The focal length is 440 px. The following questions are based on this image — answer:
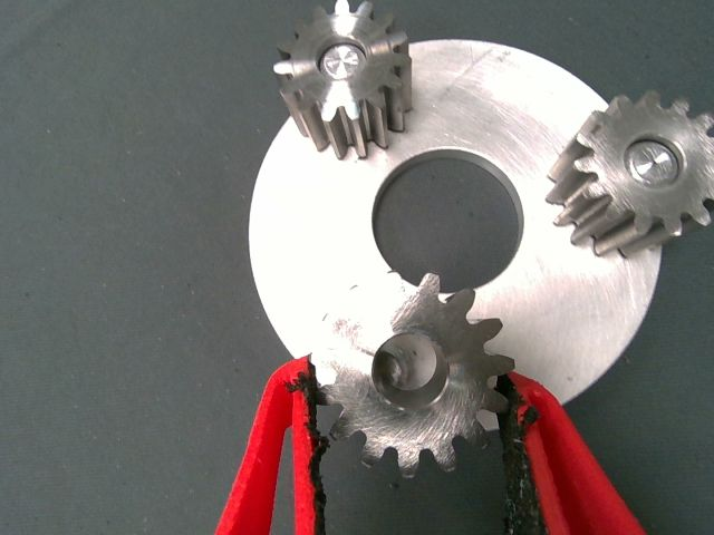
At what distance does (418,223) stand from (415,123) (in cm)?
3.4

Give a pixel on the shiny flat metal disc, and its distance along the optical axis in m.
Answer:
[336, 279], 0.142 m

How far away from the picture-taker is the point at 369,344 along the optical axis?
84 millimetres

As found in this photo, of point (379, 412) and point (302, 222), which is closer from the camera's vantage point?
point (379, 412)

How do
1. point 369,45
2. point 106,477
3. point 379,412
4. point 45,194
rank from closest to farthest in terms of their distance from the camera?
point 379,412 → point 369,45 → point 106,477 → point 45,194

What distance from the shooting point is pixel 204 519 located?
0.140 meters

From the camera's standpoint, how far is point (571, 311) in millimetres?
134

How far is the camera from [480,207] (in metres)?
0.148

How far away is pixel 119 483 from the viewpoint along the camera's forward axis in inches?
5.67

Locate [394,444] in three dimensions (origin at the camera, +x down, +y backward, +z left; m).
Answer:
(0.033, -0.082, -0.006)

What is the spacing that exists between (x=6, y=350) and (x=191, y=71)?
125mm

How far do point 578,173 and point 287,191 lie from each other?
0.090 m

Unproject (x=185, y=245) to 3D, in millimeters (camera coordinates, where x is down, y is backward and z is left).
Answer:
(-10, -156, 65)

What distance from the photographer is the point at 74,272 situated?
15.9cm

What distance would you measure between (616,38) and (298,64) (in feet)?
0.389

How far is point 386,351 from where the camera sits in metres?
0.087

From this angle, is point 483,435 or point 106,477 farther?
point 106,477

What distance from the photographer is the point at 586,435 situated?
0.440ft
